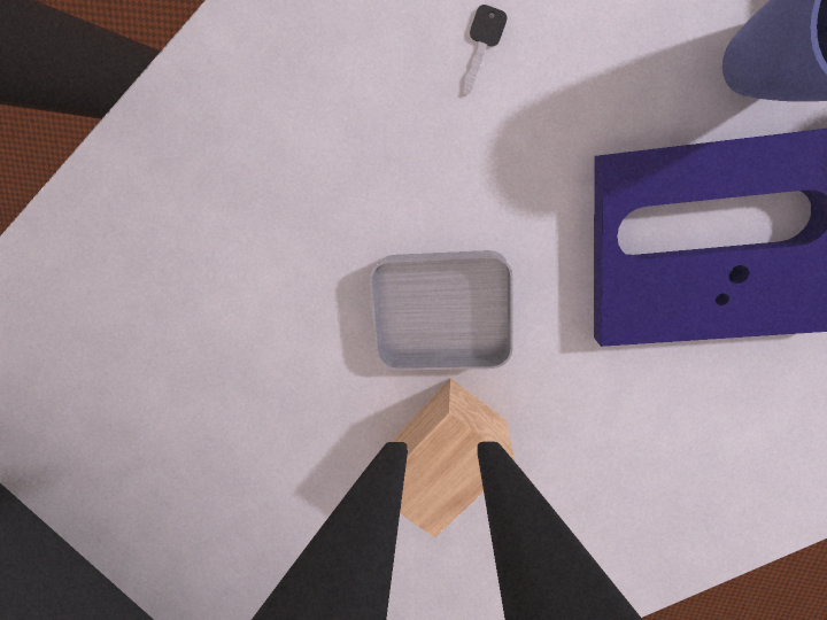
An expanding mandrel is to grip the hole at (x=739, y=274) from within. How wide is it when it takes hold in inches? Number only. 0.5
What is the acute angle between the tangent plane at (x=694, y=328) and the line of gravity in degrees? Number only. 90
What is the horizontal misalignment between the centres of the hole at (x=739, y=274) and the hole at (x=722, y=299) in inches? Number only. 0.8
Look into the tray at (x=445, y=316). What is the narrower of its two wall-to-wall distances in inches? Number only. 3.4
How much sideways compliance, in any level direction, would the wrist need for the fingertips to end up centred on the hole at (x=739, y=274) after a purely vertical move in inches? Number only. 7.9
